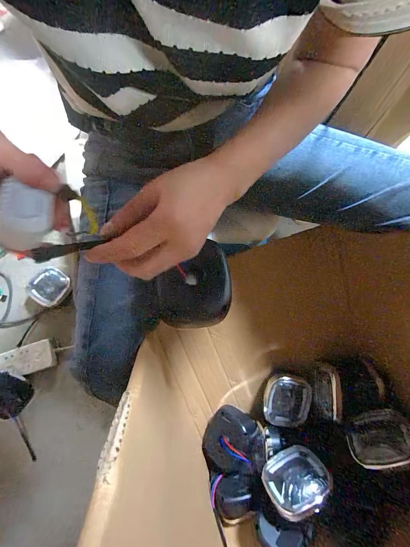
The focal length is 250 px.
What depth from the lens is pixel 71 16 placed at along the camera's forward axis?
6.35 inches

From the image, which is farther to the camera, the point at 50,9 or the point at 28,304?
the point at 28,304

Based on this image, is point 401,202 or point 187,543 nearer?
point 401,202

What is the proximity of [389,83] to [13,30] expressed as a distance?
3.762ft

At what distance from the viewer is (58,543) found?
57.2 cm

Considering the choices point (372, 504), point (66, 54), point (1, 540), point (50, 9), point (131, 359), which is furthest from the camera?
point (1, 540)

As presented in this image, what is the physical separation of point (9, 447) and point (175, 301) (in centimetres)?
67.4

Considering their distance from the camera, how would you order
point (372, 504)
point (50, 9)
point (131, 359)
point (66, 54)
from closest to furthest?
point (50, 9) < point (66, 54) < point (131, 359) < point (372, 504)

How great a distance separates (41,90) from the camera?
1019 mm

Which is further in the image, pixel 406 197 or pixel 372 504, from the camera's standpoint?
pixel 372 504

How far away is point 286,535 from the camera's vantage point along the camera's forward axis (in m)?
0.429

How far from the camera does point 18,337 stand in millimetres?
691

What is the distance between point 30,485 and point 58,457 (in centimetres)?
7.7

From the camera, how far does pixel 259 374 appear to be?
0.580 m

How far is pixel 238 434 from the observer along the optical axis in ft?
1.811

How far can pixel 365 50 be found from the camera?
0.215 metres

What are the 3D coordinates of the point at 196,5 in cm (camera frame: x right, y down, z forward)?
(-0.5, -15.1, 14.2)

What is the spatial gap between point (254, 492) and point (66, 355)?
1.833ft

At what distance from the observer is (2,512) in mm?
584

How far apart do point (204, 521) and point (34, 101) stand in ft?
4.854

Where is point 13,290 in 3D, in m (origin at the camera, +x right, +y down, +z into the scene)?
(-0.562, 0.051, 0.738)

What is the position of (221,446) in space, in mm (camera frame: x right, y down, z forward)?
(37, 378, 550)

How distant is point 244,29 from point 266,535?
0.668 meters
